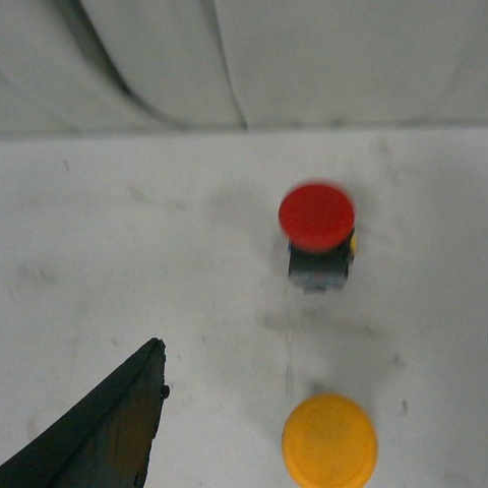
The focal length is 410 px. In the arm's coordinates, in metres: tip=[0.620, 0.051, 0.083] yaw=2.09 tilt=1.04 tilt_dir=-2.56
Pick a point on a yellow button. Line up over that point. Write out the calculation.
Yellow button: at (327, 437)
Spot straight below the gripper: (319, 393)
Gap right in the picture ~ 0.003 m
Gap up in the picture ~ -0.018 m
Picture right, in the arm's axes = (cos(yaw), sin(yaw)) = (cos(2.09), sin(2.09)) = (-0.496, 0.868)
Picture up, in the arm's axes = (-sin(yaw), cos(yaw)) = (-0.868, -0.496)
Move = gap right * picture right + gap up * picture up = 0.003 * (-0.496, 0.868) + (-0.018) * (-0.868, -0.496) = (0.014, 0.012) m
Target = tip + move = (0.620, 0.051) + (0.014, 0.012) = (0.634, 0.063) m
Distance to move = sqrt(0.014**2 + 0.012**2) = 0.018 m
Already lined up (within 0.02 m)? 0.018 < 0.02, so yes
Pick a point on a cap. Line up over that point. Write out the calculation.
Cap: at (316, 212)
Spot straight below the gripper: (319, 393)
Gap right in the picture ~ 0.002 m
Gap up in the picture ~ 0.084 m
Picture right, in the arm's axes = (cos(yaw), sin(yaw)) = (cos(2.09), sin(2.09)) = (-0.496, 0.868)
Picture up, in the arm's axes = (-sin(yaw), cos(yaw)) = (-0.868, -0.496)
Move = gap right * picture right + gap up * picture up = 0.002 * (-0.496, 0.868) + 0.084 * (-0.868, -0.496) = (-0.074, -0.040) m
Target = tip + move = (0.620, 0.051) + (-0.074, -0.040) = (0.546, 0.011) m
Distance to move = sqrt((-0.074)**2 + (-0.040)**2) = 0.084 m
Already lined up (within 0.02 m)? 0.084 >= 0.02, so no
